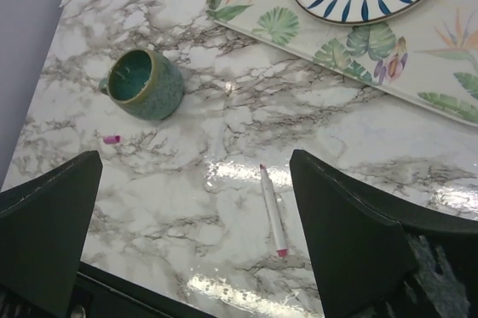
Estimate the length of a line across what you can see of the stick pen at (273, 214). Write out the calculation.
Physical size ≈ 11.2 cm
Endpoints: (262, 164), (283, 256)
Apparent size = √((283 - 262)² + (256 - 164)²) = 94 px
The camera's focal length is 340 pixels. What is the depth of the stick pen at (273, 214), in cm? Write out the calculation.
Depth = focal length × physical size / apparent size = 340 × 11.2 / 94 = 40.5 cm
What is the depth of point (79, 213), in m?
0.124
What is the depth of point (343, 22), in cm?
41.5
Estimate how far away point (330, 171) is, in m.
0.113
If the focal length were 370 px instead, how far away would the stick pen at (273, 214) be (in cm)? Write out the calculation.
Depth = focal length × physical size / apparent size = 370 × 11.2 / 94 = 44.1 cm
